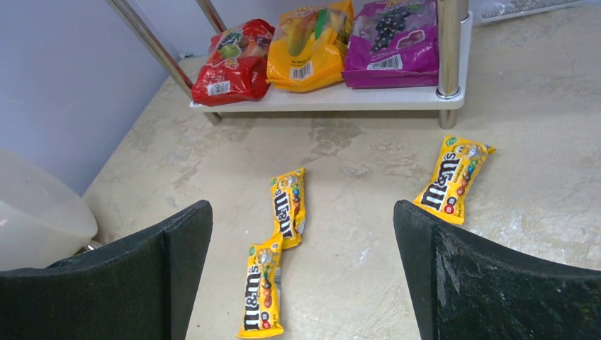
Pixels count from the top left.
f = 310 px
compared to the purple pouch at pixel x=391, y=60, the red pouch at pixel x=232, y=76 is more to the left in this shot.
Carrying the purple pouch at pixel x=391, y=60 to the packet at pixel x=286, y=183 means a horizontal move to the left in the frame.
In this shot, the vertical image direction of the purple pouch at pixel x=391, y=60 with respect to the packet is up.
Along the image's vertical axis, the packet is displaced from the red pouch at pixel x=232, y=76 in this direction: down.
